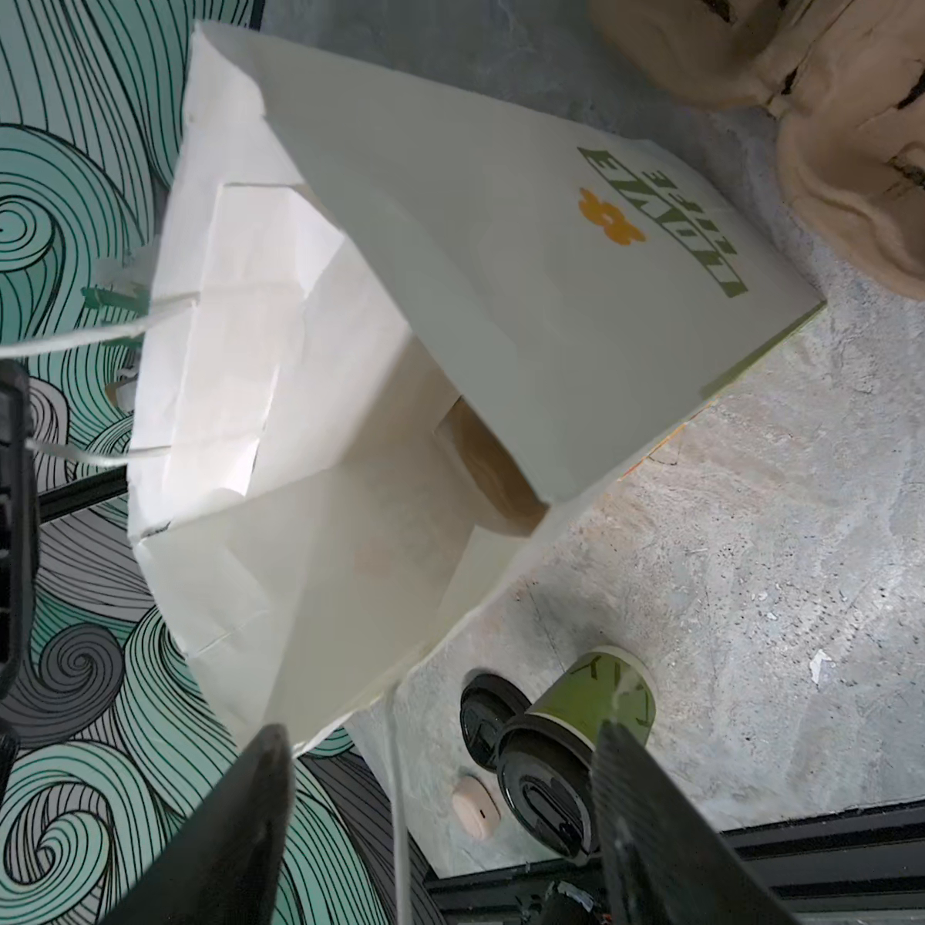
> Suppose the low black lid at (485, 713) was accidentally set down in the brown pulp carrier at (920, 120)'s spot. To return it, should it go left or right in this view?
left
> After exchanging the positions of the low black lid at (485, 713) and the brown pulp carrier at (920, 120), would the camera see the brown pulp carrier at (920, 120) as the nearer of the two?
no
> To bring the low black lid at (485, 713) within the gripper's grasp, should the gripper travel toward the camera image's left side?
no
